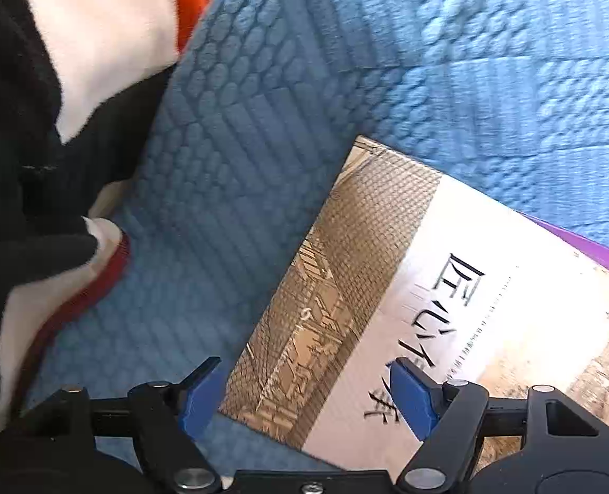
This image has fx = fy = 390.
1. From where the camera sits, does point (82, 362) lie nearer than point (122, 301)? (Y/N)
Y
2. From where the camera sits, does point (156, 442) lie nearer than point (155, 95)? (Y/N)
Y
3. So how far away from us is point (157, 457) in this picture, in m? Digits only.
0.061
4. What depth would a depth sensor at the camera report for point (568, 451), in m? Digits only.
0.055
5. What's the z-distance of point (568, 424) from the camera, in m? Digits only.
0.071
